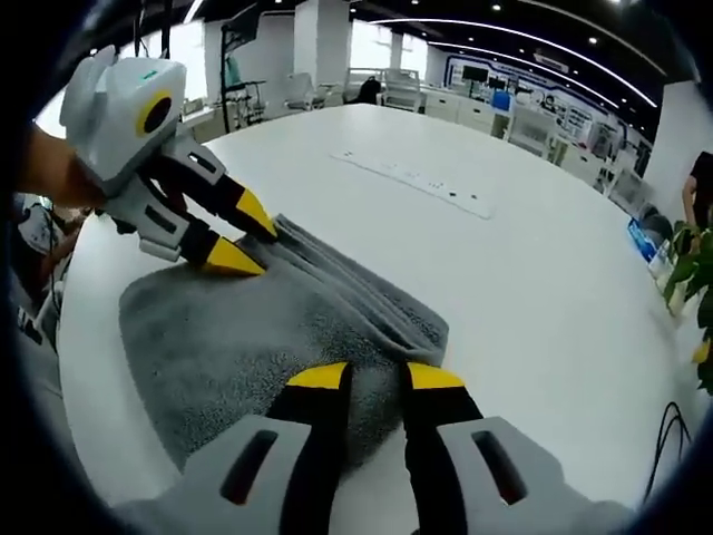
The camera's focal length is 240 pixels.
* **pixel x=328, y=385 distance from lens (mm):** 88
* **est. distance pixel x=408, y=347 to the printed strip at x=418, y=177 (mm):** 277
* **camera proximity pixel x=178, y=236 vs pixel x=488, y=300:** pixel x=178, y=236
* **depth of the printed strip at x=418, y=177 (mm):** 342
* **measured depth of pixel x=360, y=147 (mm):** 432
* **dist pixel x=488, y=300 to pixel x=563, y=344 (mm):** 91
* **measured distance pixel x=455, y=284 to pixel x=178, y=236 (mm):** 228
